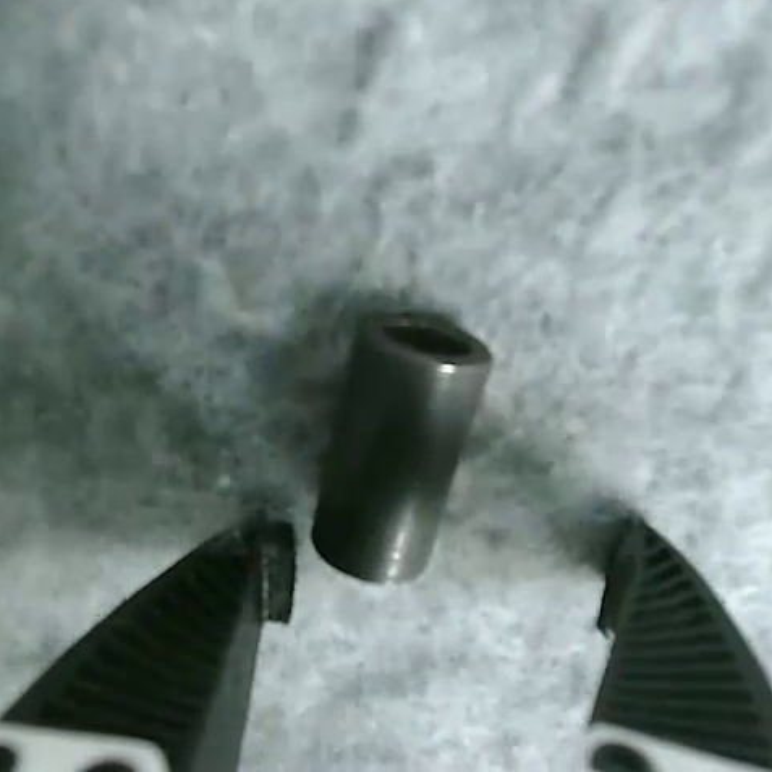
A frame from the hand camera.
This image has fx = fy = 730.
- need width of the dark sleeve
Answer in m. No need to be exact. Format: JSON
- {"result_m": 0.02}
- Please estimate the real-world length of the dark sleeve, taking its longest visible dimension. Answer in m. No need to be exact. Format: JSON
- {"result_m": 0.04}
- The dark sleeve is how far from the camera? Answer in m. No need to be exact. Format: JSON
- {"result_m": 0.10}
